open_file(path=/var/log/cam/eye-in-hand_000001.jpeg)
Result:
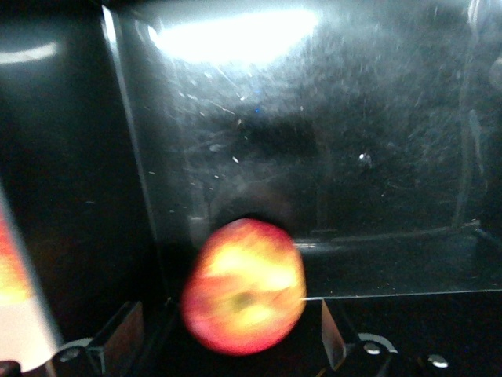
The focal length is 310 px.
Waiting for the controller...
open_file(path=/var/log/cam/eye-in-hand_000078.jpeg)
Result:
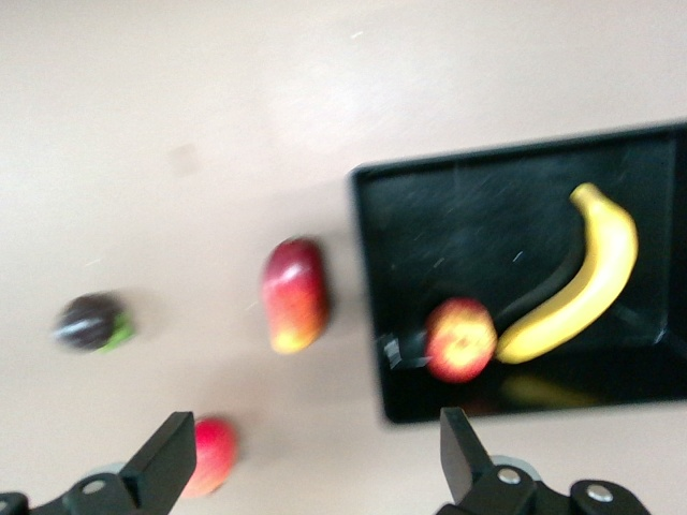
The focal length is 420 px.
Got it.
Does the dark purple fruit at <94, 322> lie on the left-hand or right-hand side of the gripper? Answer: The dark purple fruit at <94, 322>? left.
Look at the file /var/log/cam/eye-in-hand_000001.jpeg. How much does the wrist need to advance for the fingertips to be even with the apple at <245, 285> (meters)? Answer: About 0.012m along the axis.
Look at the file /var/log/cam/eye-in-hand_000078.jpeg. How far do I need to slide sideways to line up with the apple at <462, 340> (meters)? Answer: Just about 0.122m to the right.
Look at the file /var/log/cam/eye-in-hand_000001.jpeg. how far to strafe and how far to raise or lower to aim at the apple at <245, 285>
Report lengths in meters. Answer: That's 0.005m to the right and 0.007m up.
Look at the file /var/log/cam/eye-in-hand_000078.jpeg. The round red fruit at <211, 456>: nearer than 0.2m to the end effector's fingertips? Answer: no
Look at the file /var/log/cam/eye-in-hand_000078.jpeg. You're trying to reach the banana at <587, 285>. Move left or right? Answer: Going by the photo, right.
